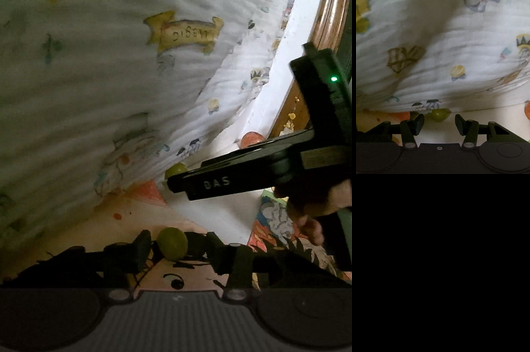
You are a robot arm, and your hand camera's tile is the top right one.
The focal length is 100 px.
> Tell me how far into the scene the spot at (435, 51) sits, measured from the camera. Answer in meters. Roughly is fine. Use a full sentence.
The distance between the lens and the spot at (435, 51) is 0.08 m.
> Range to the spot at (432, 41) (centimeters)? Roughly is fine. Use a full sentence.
Looking through the camera, the spot at (432, 41) is about 7 cm away.
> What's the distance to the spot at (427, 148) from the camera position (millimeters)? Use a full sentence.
The spot at (427, 148) lies at roughly 48 mm from the camera.
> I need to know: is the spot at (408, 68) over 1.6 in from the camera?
Yes.
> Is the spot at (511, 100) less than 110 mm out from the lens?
No.
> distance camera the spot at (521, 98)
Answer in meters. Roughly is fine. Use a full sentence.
The range from the camera to the spot at (521, 98) is 0.21 m.
